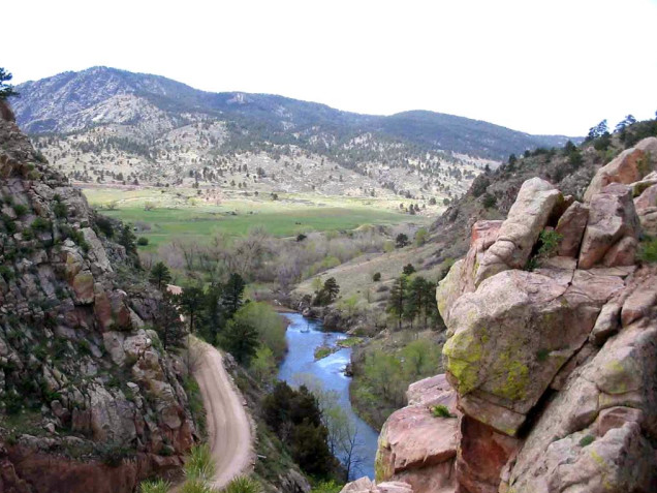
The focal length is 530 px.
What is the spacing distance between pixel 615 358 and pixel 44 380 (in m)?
30.2

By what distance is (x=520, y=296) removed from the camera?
589 inches

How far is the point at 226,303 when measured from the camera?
241ft

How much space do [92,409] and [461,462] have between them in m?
24.4

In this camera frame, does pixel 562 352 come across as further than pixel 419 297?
No

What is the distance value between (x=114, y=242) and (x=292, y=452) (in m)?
28.4

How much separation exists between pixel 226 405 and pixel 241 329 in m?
17.9

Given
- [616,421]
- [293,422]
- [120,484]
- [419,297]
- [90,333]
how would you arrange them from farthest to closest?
1. [419,297]
2. [293,422]
3. [90,333]
4. [120,484]
5. [616,421]

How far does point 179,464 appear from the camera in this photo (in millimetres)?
34810

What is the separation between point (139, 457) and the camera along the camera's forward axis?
107 feet

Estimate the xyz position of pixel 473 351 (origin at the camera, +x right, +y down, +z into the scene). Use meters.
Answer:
(3.97, 2.91, 14.79)

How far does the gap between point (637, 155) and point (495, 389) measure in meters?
15.6

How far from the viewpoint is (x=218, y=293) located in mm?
74289

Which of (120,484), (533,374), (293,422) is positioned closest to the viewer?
(533,374)

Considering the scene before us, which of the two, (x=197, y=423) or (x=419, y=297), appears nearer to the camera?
(x=197, y=423)

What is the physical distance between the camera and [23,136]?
43.0 m

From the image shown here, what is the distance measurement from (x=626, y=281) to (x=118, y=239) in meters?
54.3

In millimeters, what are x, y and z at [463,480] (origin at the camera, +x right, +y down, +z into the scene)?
(3972, 6920, 15845)

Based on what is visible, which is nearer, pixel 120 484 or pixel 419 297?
pixel 120 484

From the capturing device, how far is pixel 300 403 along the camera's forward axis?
47748mm

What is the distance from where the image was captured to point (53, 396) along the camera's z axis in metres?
30.4

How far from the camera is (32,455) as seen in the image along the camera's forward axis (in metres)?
27.5

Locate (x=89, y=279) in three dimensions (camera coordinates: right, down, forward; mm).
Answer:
(-17356, 2402, 37471)
